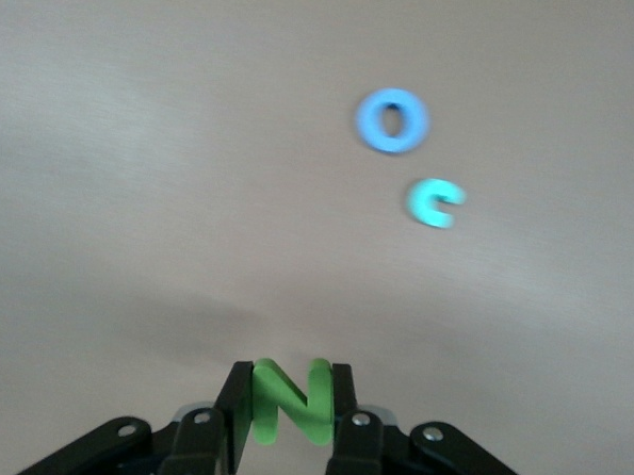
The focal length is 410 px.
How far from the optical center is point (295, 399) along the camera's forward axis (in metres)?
0.152

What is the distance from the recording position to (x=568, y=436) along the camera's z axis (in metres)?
0.242

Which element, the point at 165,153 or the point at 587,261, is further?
the point at 587,261

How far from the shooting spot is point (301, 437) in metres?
0.226

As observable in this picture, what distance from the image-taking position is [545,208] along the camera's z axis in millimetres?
234

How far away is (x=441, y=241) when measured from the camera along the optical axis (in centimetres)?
22.9

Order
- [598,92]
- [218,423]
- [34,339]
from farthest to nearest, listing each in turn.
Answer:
1. [598,92]
2. [34,339]
3. [218,423]

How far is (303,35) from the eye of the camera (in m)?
0.216

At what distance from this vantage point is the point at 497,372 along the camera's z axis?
23.6 cm

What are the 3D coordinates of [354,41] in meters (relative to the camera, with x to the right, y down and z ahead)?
(0.020, -0.104, 0.219)

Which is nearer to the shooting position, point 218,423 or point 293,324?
point 218,423

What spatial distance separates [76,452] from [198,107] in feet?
0.540

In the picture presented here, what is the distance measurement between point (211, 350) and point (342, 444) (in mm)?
131

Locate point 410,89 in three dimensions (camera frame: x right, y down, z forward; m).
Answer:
(0.050, -0.080, 0.223)

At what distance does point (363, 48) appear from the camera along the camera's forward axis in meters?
0.220

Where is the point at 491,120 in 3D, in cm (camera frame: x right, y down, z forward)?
(9.7, -6.5, 22.9)

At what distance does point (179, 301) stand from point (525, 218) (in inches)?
7.73

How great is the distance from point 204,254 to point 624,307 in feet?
0.805

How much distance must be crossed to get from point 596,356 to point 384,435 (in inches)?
7.67

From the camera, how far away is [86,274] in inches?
8.31

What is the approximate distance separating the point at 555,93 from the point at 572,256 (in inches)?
3.67

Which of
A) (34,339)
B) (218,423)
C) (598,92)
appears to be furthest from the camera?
(598,92)

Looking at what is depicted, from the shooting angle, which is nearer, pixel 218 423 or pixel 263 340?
pixel 218 423
